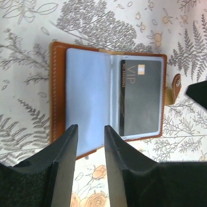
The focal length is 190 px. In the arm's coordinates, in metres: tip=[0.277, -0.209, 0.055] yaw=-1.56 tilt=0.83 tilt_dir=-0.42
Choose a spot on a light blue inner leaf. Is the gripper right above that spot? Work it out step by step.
Light blue inner leaf: pixel (87, 90)
Spot straight below the gripper: (82, 123)
Error right in the picture ≈ 0.004 m
Error up in the picture ≈ 0.030 m
Picture right, in the arm's axes = (cos(yaw), sin(yaw)) = (cos(-1.56), sin(-1.56)) = (0.011, -1.000)
Picture up, in the arm's axes = (-sin(yaw), cos(yaw)) = (1.000, 0.011)
Move = error right × picture right + error up × picture up = 0.004 × (0.011, -1.000) + 0.030 × (1.000, 0.011) = (0.030, -0.004) m
New position = tip + move = (0.277, -0.209) + (0.030, -0.004) = (0.307, -0.213) m
Distance to move = √(0.030² + (-0.004)²) = 0.030 m
Lined up (within 0.02 m)? 0.030 ≥ 0.02, so no
